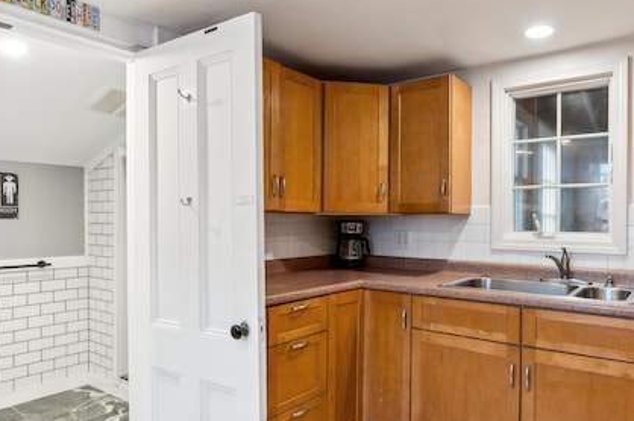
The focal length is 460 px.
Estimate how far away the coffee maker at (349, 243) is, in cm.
320.3
